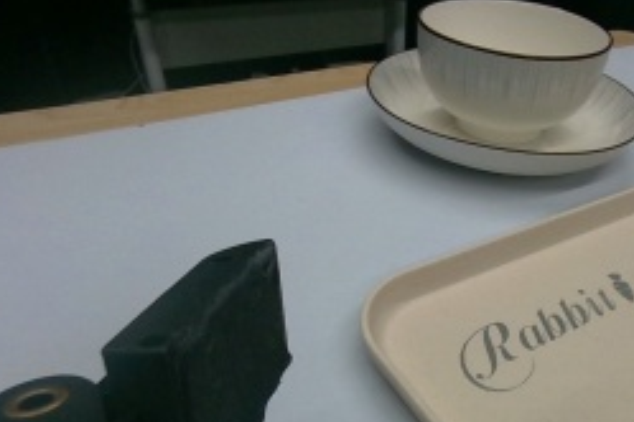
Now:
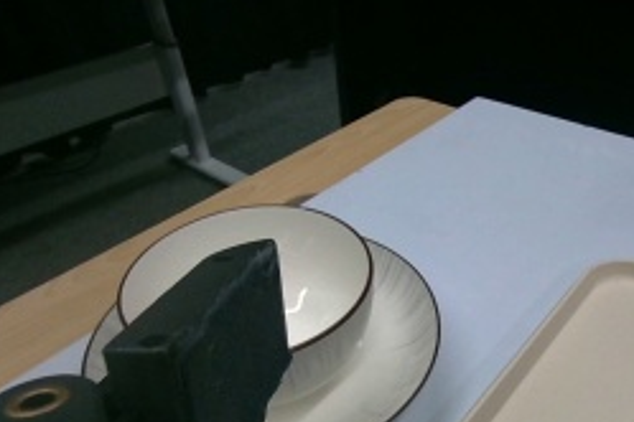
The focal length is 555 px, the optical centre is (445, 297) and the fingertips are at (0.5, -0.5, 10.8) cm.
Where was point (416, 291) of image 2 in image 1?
[629, 105]
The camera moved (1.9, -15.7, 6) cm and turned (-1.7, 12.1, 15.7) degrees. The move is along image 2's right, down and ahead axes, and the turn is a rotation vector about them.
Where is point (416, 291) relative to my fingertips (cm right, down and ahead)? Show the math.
Same point in image 1: (629, 105)
Lens distortion: small
Corrected for the turn = (629, 105) rotated by (1.7, -12.1, -15.7) degrees = (450, 68)
Parallax in y = 68 - 291 = -223 px
Pixels from centre = 68 - 297 = -229 px
Depth = (focal length × move down - pixels from centre × move ahead) / parallax = (555 × (-15.7) - (-229) × 6) / (-223) = (-8713.5 - (-1374)) / (-223) = -7339.5 / (-223) = 32.9 cm
Right of the camera = (x - centre x) × depth / focal length = (416 - 445) × 32.9 / 555 = -1.7 cm
Down from the camera = (y - centre y) × depth / focal length = (291 - 297) × 32.9 / 555 = -0.4 cm
Offset = (right, down, depth) - fingertips = (-1.7, -0.4, 32.9) - (0.5, -0.5, 10.8) = (-2.2, 0.1, 22.1) cm
Between the fingers? no
